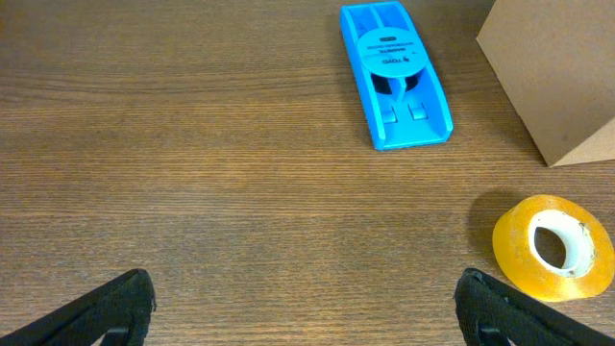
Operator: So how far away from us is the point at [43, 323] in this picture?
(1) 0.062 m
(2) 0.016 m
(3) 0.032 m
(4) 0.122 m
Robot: 1
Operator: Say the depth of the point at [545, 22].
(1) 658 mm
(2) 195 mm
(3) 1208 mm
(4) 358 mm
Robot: 2
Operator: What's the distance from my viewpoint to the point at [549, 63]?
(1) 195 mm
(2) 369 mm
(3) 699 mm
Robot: 1
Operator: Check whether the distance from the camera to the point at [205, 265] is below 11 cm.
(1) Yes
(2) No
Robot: 2
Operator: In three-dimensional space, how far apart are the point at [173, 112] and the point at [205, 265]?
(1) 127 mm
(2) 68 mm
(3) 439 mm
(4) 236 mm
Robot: 1
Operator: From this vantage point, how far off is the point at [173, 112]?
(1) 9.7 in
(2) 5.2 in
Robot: 1
